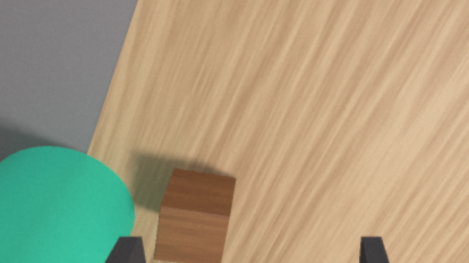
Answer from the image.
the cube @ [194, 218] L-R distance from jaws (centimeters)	4 to the left
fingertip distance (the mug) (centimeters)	13
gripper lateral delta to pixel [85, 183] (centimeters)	10 to the left
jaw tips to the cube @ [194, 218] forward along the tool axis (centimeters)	10
